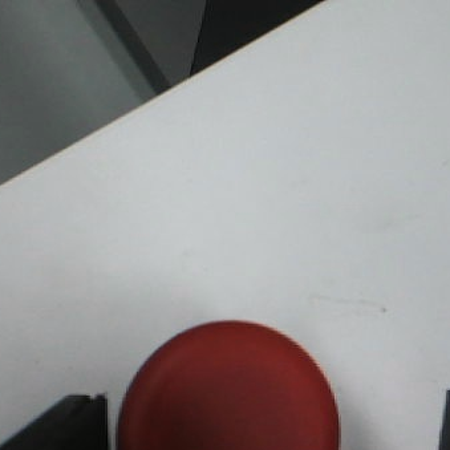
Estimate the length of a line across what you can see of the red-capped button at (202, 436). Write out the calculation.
Physical size: about 3.7 cm
Edges: (117, 436), (337, 436)
Size in pixels = 337 - 117 = 220 px
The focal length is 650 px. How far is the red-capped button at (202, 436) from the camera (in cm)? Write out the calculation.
Distance from the camera = focal length * physical size / size in pixels = 650 * 3.7 / 220 = 10.9 cm
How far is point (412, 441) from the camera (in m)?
0.195
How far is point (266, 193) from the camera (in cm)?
19.4
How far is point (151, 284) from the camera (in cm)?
18.3
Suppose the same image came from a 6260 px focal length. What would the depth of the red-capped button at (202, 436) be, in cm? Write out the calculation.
Distance from the camera = focal length * physical size / size in pixels = 6260 * 3.7 / 220 = 105.3 cm
